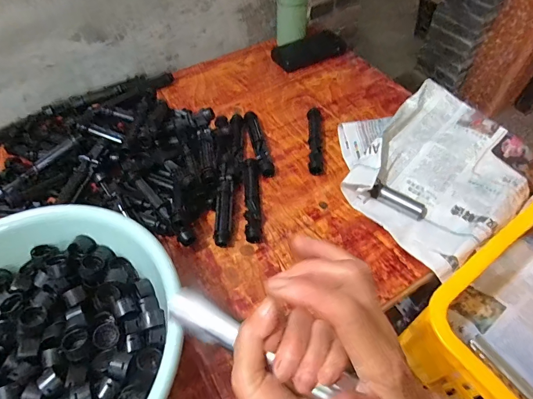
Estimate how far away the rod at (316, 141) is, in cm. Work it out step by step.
Endpoints: (314, 107), (316, 175)
Real size ≈ 11.7 cm
Apparent size = √((316 − 314)² + (175 − 107)²) = 68 px
Focal length ≈ 350 px
Distance = focal length × real size ÷ apparent size = 350 × 11.7 ÷ 68 = 60.2 cm
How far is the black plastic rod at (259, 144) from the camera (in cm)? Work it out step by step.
Endpoints: (248, 111), (270, 177)
Real size ≈ 11.8 cm
Apparent size = √((270 − 248)² + (177 − 111)²) = 70 px
Distance = focal length × real size ÷ apparent size = 350 × 11.8 ÷ 70 = 59.0 cm
